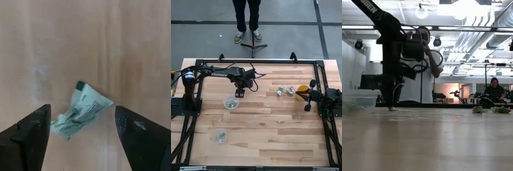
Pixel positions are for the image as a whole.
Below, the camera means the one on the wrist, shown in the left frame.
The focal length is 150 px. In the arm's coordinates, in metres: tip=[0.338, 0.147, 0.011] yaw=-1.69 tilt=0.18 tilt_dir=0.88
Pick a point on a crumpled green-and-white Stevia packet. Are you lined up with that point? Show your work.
Crumpled green-and-white Stevia packet: pixel (81, 113)
Where the gripper would land: (86, 107)
Gap right in the picture ≈ -0.004 m
Gap up in the picture ≈ -0.007 m
Picture right, in the arm's axes = (cos(yaw), sin(yaw)) = (cos(-1.69), sin(-1.69)) = (-0.119, -0.993)
Picture up, in the arm's axes = (-sin(yaw), cos(yaw)) = (0.993, -0.119)
Move = gap right · picture right + gap up · picture up = -0.004 · (-0.119, -0.993) + (-0.007) · (0.993, -0.119) = (-0.006, 0.005) m
Target = tip + move = (0.338, 0.147) + (-0.006, 0.005) = (0.332, 0.152) m
Length of the move = √((-0.006)² + 0.005²) = 0.008 m
Lined up (within 0.02 m)? 0.008 < 0.02, so yes
